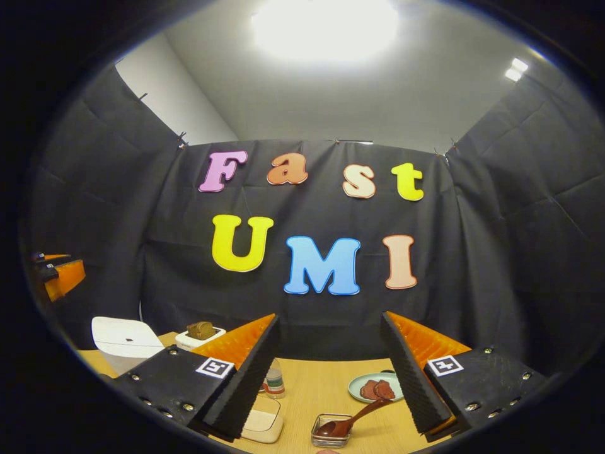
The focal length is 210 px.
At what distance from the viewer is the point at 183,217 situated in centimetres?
106.0

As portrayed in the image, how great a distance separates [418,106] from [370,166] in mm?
1447

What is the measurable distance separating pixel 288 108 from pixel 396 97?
131.3cm

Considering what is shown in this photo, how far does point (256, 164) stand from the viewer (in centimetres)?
117.8

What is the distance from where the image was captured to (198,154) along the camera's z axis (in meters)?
1.220

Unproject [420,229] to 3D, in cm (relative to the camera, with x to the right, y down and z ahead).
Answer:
(62.1, 1.1, 95.5)

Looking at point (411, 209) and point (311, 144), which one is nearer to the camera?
point (411, 209)

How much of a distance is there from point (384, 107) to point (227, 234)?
2.171m

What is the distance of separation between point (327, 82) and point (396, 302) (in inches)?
91.85

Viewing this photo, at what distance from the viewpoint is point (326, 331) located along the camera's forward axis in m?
0.825

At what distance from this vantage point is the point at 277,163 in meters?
1.169

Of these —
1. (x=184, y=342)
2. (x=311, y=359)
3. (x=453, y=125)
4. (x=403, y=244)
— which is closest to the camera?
(x=184, y=342)

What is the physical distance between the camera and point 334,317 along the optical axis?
2.774ft

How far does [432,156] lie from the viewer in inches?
45.61

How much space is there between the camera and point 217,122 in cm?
230.3

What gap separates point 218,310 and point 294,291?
1.391 feet

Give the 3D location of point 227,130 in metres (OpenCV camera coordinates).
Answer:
(-1.148, -1.589, 2.551)

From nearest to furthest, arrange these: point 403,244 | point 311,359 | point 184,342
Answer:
point 184,342 → point 311,359 → point 403,244

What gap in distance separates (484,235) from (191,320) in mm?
1588

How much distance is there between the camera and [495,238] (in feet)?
1.997

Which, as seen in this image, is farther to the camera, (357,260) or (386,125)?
(386,125)

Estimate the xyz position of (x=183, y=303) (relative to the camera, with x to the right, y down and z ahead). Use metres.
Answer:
(-0.676, 0.466, 0.913)
